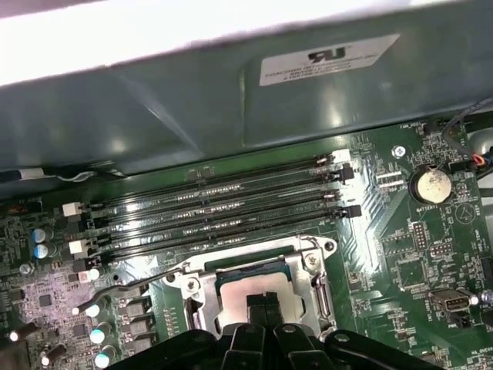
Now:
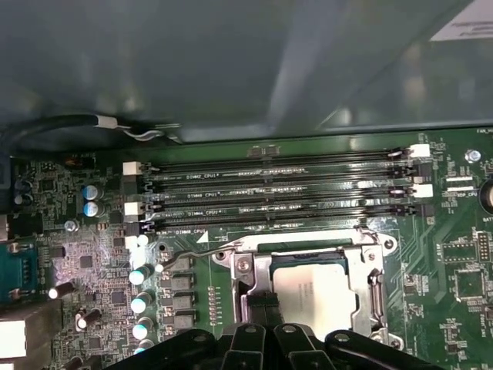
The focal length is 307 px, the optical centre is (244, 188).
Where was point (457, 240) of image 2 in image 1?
[394, 233]
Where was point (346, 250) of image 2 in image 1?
[287, 258]
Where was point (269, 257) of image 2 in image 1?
[214, 274]
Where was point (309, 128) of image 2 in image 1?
[235, 148]
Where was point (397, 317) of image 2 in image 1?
[346, 313]
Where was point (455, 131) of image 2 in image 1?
[379, 130]
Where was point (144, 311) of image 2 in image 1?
[104, 340]
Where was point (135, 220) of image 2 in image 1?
[80, 257]
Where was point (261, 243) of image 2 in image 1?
[207, 261]
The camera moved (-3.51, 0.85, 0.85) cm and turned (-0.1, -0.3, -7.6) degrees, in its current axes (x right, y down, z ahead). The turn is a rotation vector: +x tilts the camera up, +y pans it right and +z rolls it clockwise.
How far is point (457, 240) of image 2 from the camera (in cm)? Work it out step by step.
Match in image 1: (394, 233)
Lens distortion: small
Without the rotation = (394, 233) rotated by (0.1, 0.3, 7.6) degrees = (389, 252)
Disparity in x = 389 - 457 = -68 px
Pixels from centre = 389 - 244 = 145 px
Depth = (focal length × move right - pixels from centre × move ahead) / disparity = (307 × (-3.51) - 145 × 0.85) / (-68) = (-1077.57 - 123.25) / (-68) = -1200.82 / (-68) = 17.7 cm
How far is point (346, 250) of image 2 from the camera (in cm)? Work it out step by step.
Match in image 1: (287, 258)
Lens distortion: small
Without the rotation = (287, 258) rotated by (0.1, 0.3, 7.6) degrees = (279, 263)
Disparity in x = 279 - 346 = -67 px
Pixels from centre = 279 - 244 = 35 px
Depth = (focal length × move right - pixels from centre × move ahead) / disparity = (307 × (-3.51) - 35 × 0.85) / (-67) = (-1077.57 - 29.75) / (-67) = -1107.32 / (-67) = 16.5 cm
